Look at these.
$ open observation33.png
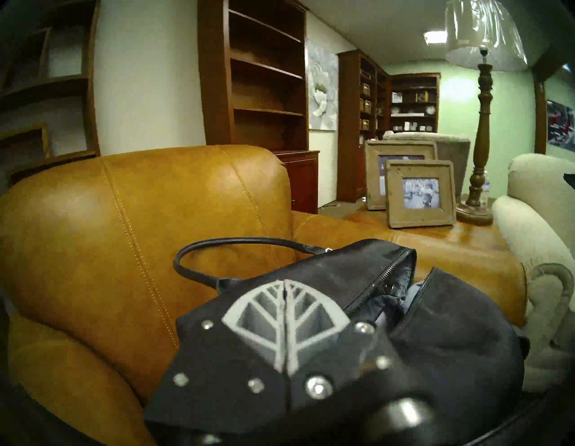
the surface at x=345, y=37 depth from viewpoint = 2.84 m.
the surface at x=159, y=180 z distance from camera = 0.43 m.
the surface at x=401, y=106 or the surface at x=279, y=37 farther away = The surface at x=401, y=106.
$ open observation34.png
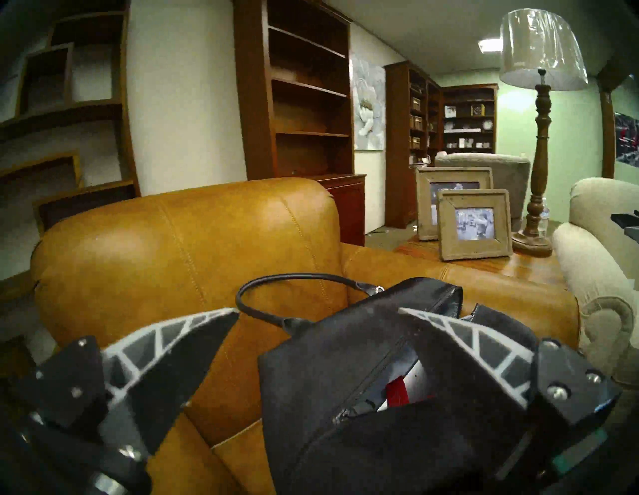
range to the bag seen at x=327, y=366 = 0.23 m.
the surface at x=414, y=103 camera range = 3.12 m.
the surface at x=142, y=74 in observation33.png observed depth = 1.14 m.
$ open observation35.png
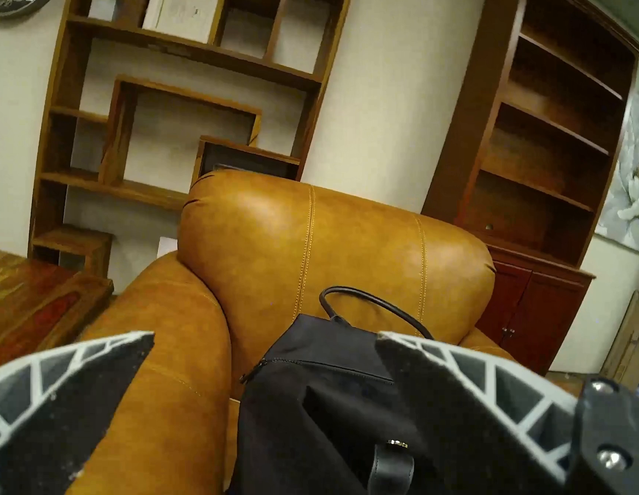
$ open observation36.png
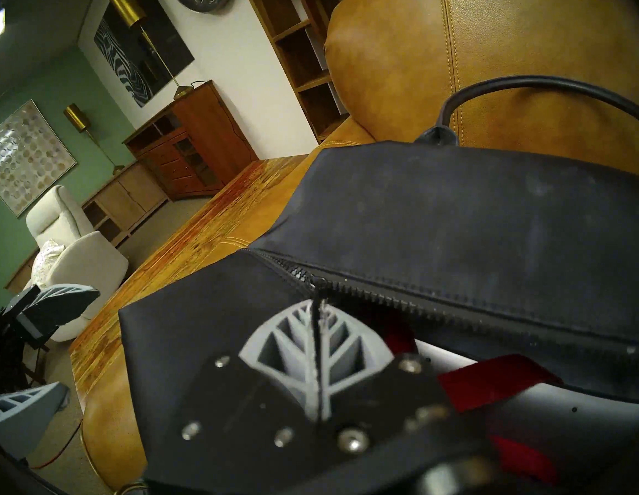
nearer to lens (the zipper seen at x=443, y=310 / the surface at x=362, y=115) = The zipper seen at x=443, y=310.
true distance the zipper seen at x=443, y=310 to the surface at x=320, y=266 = 0.06 m.
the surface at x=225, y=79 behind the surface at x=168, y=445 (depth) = 1.93 m.
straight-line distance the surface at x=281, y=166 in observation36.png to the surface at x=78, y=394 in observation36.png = 1.11 m.
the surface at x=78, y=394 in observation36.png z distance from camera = 0.63 m.
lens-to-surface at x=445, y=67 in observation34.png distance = 3.53 m.
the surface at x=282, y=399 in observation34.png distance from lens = 0.20 m.
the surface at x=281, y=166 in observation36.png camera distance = 1.18 m.
